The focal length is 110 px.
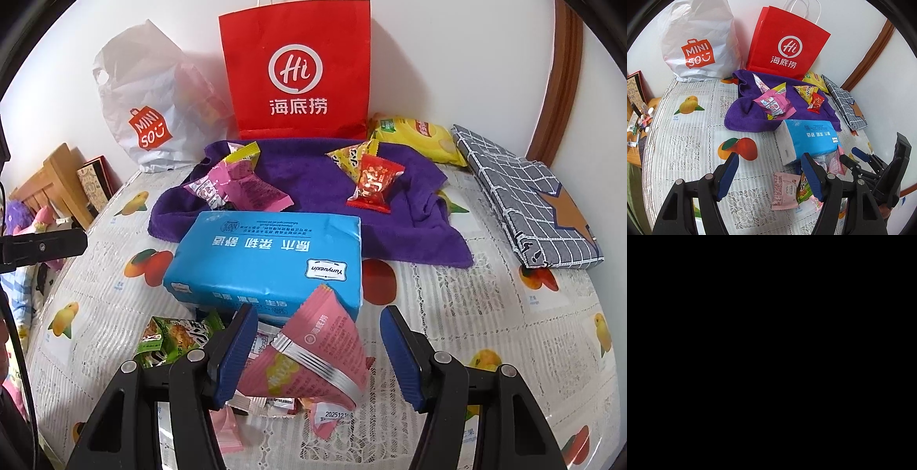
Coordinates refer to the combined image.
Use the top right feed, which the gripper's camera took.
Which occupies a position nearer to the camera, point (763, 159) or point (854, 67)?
point (763, 159)

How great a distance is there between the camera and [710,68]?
26.0 cm

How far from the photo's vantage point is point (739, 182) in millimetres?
181

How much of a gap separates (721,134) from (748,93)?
151 mm

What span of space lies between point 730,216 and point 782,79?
0.424m

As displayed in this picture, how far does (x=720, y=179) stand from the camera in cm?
7.0

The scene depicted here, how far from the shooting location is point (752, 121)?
22.6cm

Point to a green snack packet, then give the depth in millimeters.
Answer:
(804, 190), 169 millimeters

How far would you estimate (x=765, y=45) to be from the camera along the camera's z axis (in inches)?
10.93

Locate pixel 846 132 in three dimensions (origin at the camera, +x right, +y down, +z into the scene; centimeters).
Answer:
(31.0, 3.0, 37.5)

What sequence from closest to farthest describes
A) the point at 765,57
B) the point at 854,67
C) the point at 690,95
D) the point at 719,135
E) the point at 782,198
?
the point at 782,198 → the point at 719,135 → the point at 690,95 → the point at 765,57 → the point at 854,67

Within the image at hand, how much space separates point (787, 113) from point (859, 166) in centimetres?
22.6

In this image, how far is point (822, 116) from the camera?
37.1 centimetres

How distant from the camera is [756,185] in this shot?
18.8 cm

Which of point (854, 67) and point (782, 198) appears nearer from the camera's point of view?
point (782, 198)

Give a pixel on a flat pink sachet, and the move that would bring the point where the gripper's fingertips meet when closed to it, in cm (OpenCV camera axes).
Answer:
(783, 190), offset (2.7, 8.6, 5.1)

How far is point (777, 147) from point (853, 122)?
1.302 feet

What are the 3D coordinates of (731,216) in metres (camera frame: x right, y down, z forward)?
(-0.066, 0.157, 0.135)

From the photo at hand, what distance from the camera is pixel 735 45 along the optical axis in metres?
0.255
